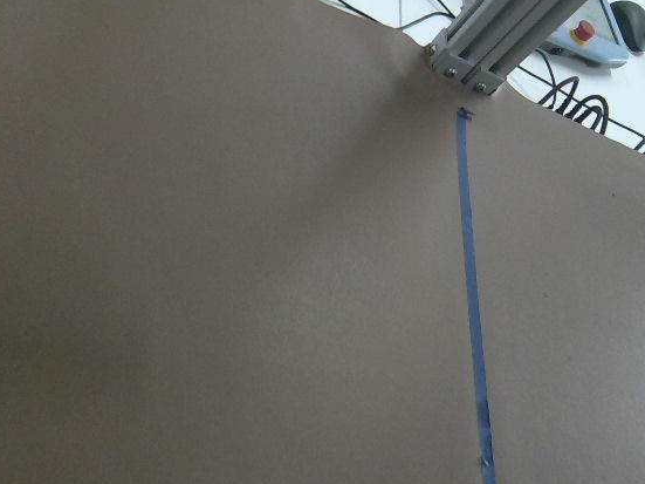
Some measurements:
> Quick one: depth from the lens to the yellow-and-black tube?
Not in view
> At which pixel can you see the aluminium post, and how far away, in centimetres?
(514, 18), 42.5 cm
